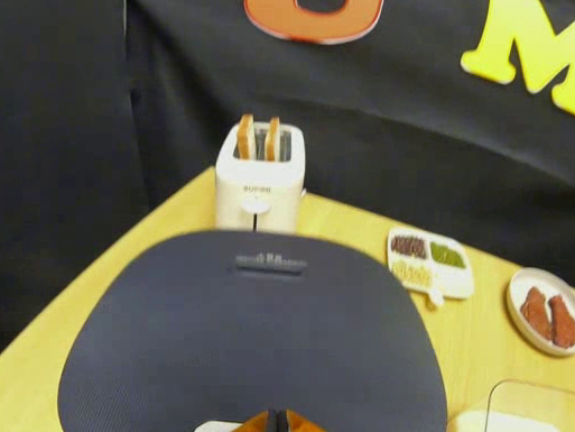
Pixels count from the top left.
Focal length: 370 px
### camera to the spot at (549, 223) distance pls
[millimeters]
Roughly 641 millimeters.

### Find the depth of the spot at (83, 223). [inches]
About 30.5 inches.

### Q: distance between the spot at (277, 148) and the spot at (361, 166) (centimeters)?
Close to 26.6 centimeters.

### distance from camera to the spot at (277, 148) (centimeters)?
49.8 centimeters, roughly.

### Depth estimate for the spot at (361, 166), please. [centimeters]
It's about 70.9 centimeters away.

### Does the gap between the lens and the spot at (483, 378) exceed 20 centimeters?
Yep

